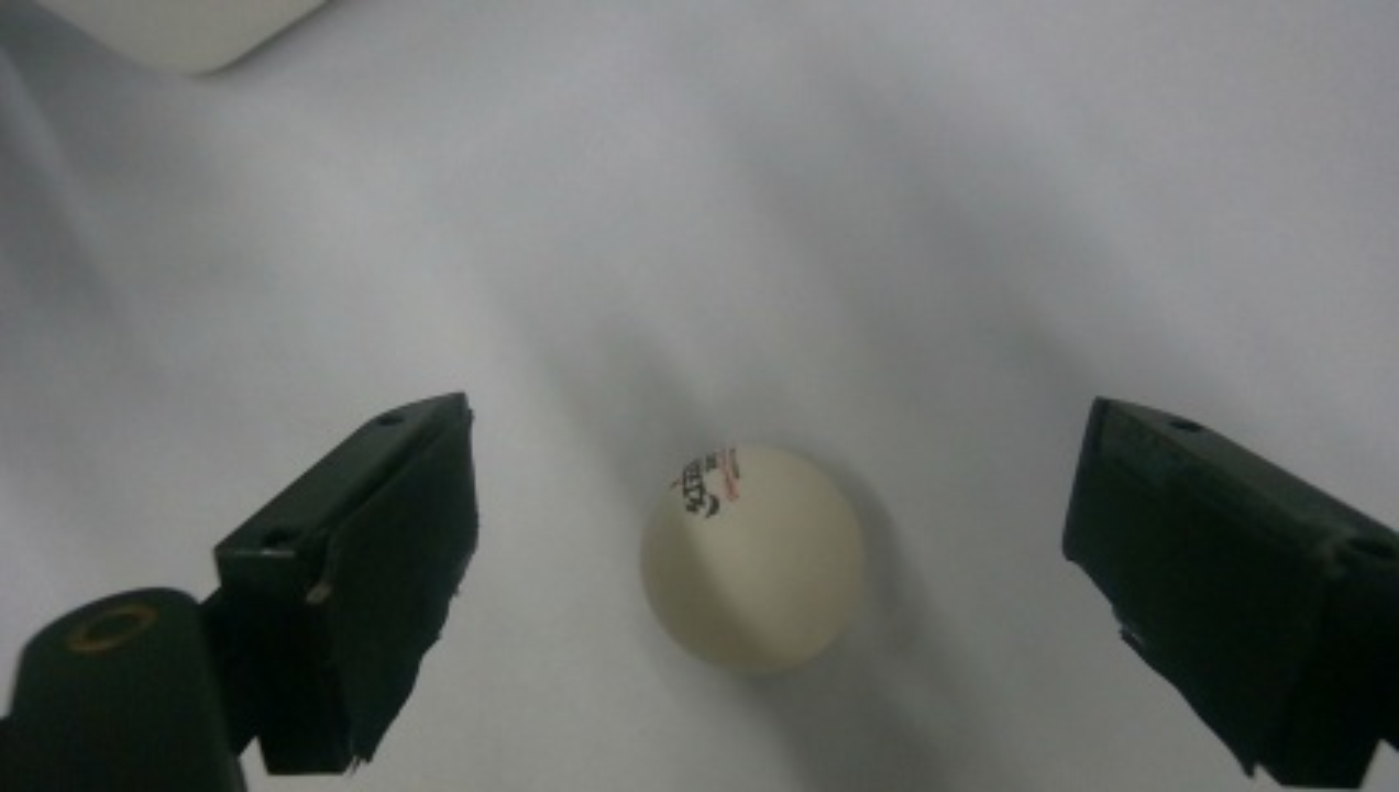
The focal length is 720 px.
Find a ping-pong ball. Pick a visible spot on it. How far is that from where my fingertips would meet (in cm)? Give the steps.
Where the fingertips would meet: pixel (755, 437), depth ≈ 11.2 cm
Ping-pong ball: pixel (753, 556), depth ≈ 11.3 cm
Forward = object depth - fingertip depth = 11.3 - 11.2 = 0.1 cm
Right of the fingertips ≈ 0.0 cm
Down from the fingertips ≈ 1.9 cm
Total distance = √(forward² + right² + down²) = √(0.1² + 0.0² + 1.9²) = 1.9 cm
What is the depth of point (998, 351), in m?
0.154
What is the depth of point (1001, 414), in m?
0.153
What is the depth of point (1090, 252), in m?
0.156
